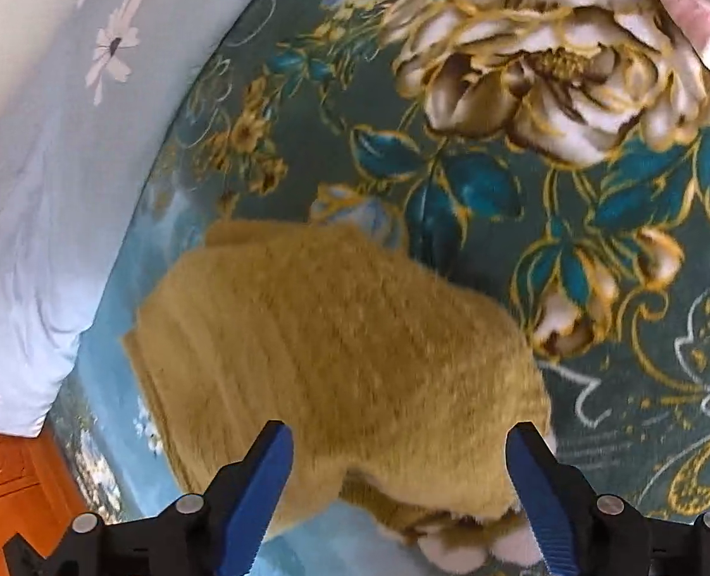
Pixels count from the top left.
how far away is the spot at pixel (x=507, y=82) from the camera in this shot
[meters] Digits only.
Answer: 0.198
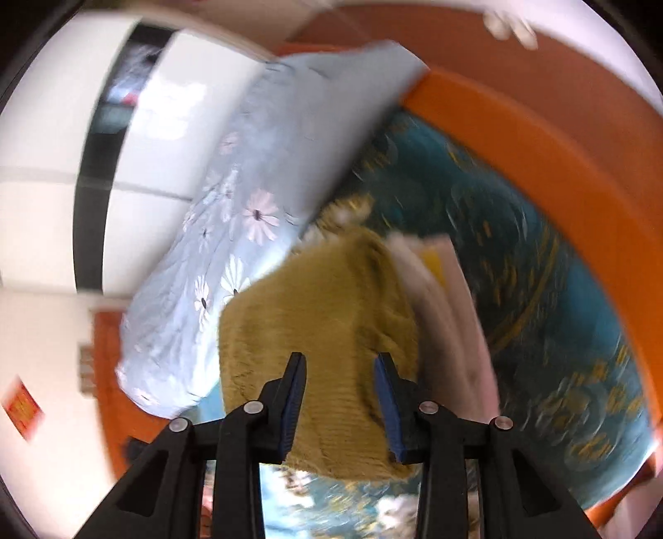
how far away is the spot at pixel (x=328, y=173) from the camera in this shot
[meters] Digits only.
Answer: 0.464
